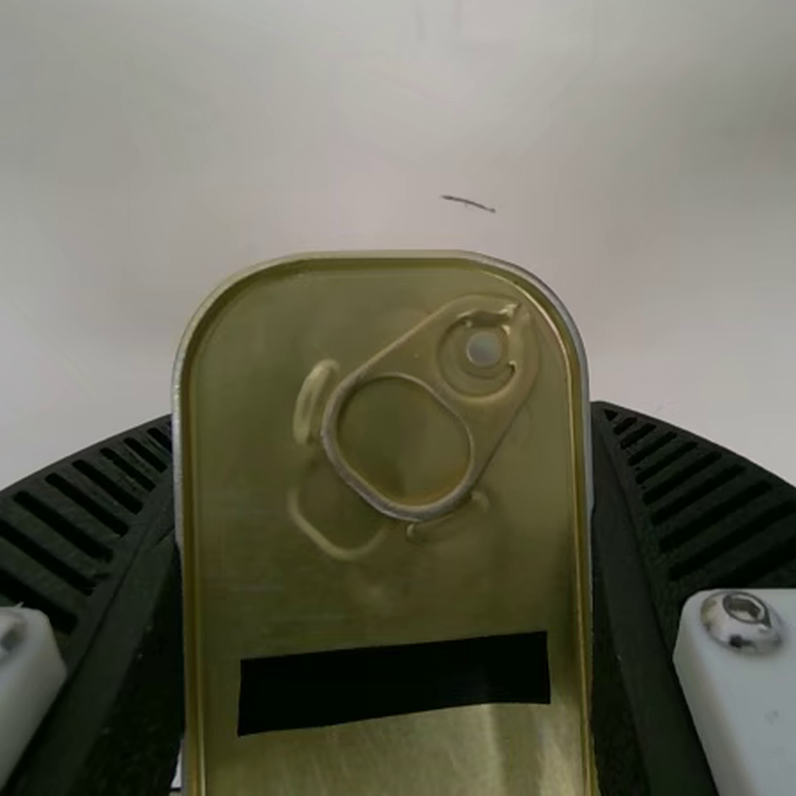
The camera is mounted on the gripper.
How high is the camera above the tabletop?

282 millimeters.

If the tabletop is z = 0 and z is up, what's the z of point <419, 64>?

0 millimeters.

